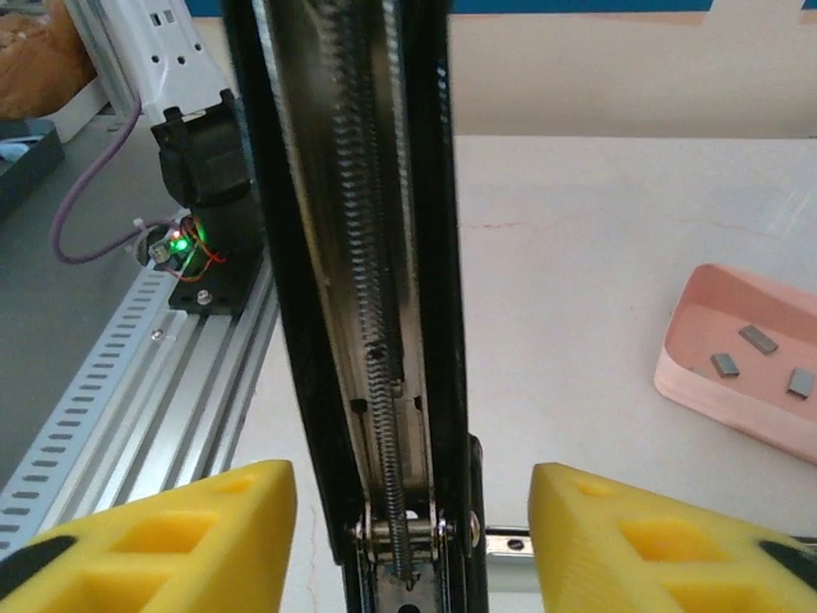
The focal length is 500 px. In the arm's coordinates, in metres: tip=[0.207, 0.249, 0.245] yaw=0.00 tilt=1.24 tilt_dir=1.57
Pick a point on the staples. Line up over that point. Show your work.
Staples: at (758, 339)
Where the gripper would land: (413, 485)
Error right in the picture ≈ 0.282 m
Error up in the picture ≈ 0.225 m
Picture right, in the arm's axes = (cos(yaw), sin(yaw)) = (cos(0.00), sin(0.00)) = (1.000, 0.000)
Picture up, in the arm's axes = (-sin(yaw), cos(yaw)) = (0.000, 1.000)
Move = error right * picture right + error up * picture up = 0.282 * (1.000, 0.000) + 0.225 * (0.000, 1.000) = (0.282, 0.225) m
Goal = tip + move = (0.207, 0.249) + (0.282, 0.225) = (0.489, 0.474) m
Distance to move = sqrt(0.282^2 + 0.225^2) = 0.361 m
Lined up already (within 0.02 m)? 0.361 >= 0.02, so no
